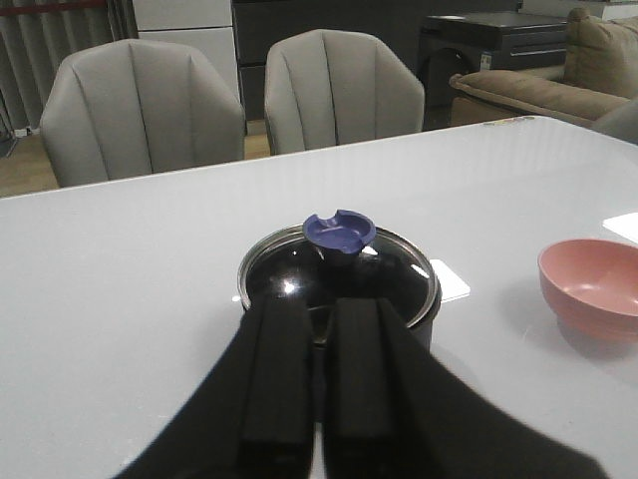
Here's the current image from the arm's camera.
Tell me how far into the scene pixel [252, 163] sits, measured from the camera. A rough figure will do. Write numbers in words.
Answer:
Ninety-two centimetres
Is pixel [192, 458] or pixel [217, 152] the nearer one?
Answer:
Pixel [192, 458]
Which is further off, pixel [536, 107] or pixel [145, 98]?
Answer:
Pixel [536, 107]
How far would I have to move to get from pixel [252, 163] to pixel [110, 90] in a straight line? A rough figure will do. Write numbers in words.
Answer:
Fifty-seven centimetres
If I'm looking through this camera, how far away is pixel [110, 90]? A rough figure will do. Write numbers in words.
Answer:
One hundred twenty-five centimetres
